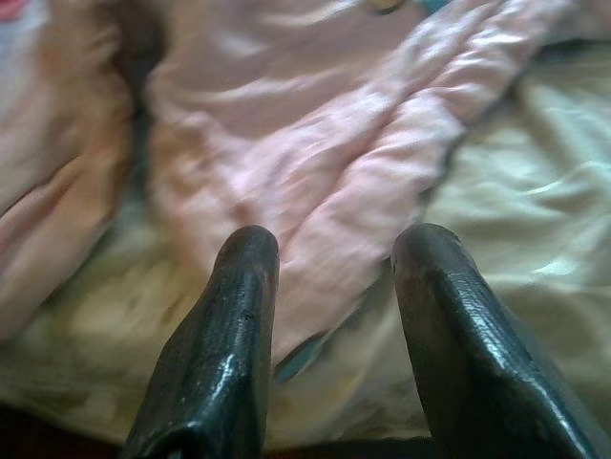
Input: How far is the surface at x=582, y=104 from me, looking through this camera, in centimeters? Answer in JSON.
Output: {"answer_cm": 28.6}
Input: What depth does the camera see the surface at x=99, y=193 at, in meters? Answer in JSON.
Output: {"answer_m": 0.221}
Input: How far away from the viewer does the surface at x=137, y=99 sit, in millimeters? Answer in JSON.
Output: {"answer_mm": 233}
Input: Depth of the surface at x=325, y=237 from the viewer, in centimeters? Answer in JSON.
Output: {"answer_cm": 20.9}
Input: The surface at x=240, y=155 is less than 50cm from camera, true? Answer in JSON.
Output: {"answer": true}
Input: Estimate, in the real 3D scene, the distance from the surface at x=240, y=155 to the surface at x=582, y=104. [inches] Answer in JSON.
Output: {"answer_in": 10.2}
